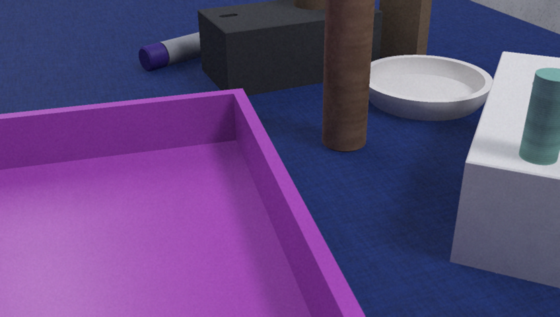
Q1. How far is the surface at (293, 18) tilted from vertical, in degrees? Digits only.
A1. 90

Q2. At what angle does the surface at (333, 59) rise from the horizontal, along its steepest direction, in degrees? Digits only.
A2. 90

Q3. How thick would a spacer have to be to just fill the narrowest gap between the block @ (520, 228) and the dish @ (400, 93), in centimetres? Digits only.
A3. 1

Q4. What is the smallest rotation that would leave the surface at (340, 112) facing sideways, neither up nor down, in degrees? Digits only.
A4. 0

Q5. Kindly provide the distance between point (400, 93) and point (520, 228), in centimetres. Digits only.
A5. 14

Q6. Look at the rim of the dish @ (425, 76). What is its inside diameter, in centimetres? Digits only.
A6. 6

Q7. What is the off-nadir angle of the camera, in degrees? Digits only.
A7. 61

